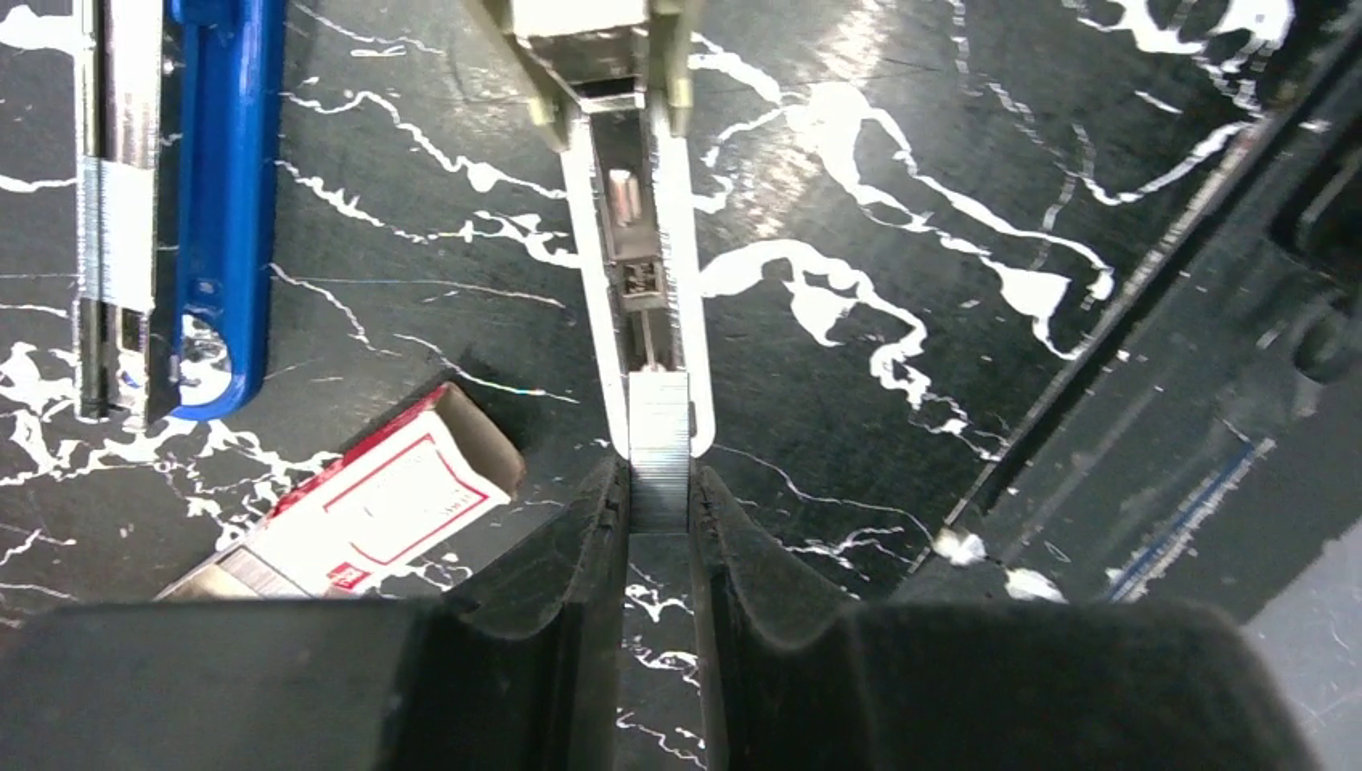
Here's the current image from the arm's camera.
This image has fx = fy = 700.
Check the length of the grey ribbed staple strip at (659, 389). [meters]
0.032 meters
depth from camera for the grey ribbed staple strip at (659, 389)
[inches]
5.5 inches
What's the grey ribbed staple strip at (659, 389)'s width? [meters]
0.012 meters
